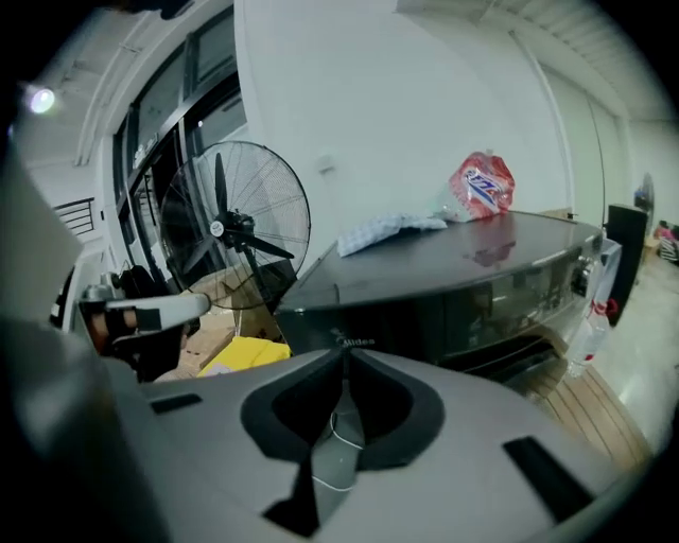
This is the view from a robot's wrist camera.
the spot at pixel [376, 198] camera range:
0.820 m.
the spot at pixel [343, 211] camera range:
0.864 m.
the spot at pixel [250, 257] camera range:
0.753 m.
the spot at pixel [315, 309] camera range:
0.184 m.
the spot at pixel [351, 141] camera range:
0.720 m.
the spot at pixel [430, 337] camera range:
0.162 m.
